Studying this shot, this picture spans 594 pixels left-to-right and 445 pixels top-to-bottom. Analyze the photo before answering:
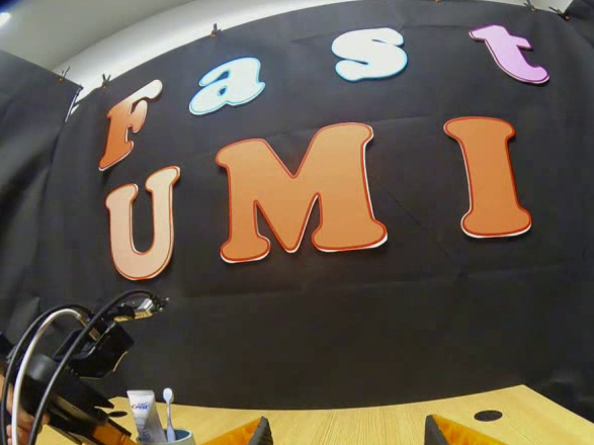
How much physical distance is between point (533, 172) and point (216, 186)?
0.75m

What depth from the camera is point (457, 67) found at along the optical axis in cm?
68.5

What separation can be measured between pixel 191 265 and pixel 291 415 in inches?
18.41

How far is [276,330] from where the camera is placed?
676 mm

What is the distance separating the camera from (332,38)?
0.83 meters

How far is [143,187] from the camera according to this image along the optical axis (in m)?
0.89

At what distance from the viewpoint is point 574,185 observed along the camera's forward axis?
54.1cm

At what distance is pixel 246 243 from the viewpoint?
72.9 centimetres

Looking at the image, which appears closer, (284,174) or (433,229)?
(433,229)

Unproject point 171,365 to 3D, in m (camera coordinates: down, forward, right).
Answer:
(0.406, 0.734, -0.347)

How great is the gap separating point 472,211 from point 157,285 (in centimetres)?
78.4

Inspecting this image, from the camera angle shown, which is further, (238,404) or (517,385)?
(238,404)

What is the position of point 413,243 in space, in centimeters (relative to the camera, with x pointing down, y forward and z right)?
(4.3, 62.7, 23.5)

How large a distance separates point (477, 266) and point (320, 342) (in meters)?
0.38

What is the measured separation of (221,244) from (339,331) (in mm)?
353

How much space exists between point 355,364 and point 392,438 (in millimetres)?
213

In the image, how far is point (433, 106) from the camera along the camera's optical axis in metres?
0.68

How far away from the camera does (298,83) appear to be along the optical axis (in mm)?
809

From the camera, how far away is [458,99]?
665 mm

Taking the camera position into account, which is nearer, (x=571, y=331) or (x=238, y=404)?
(x=571, y=331)

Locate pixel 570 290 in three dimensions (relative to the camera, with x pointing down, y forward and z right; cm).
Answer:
(13.7, 50.4, 58.7)
